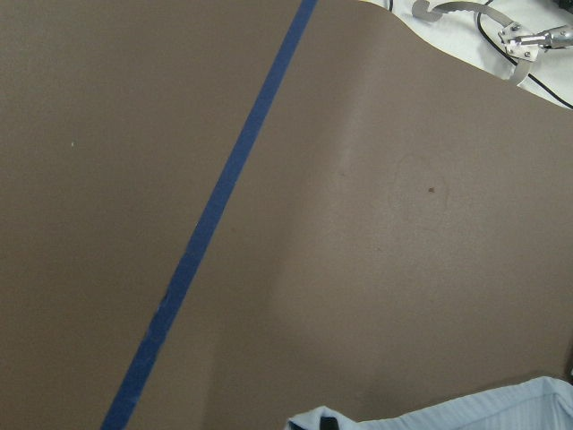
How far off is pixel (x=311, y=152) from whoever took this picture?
around 10.1 in

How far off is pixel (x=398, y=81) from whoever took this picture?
around 11.5 in

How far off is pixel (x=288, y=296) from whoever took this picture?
around 8.8 in

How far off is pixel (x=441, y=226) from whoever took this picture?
around 10.3 in

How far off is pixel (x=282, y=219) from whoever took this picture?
around 9.4 in

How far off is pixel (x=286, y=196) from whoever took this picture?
around 9.6 in

